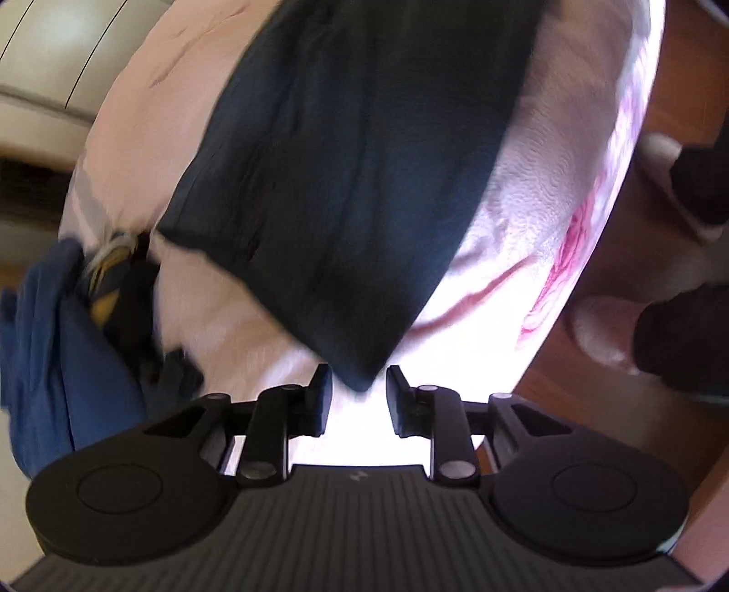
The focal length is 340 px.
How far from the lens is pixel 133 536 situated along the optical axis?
0.114ft

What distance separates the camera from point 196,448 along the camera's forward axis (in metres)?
0.06

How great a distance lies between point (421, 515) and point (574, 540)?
2.8 cm

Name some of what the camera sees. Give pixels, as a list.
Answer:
- pink bed cover [524, 205]
- dark navy garment [355, 182]

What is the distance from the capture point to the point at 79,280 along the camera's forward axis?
376 mm

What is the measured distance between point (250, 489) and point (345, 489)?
0.02 metres

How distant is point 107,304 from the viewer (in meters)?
0.39

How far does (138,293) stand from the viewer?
417mm

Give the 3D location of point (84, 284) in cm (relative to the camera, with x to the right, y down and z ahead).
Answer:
(-40.4, -0.9, 37.8)

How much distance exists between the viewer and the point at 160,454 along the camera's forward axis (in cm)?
5.8

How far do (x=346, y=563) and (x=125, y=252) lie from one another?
1.768 ft

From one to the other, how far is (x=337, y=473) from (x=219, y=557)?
0.03 metres

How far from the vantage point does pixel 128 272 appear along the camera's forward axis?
41.9 cm

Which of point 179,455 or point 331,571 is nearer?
point 331,571

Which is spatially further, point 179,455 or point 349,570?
point 179,455

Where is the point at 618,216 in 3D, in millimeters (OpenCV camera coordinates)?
(590, -170, 604)

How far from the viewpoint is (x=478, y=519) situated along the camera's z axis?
0.152ft
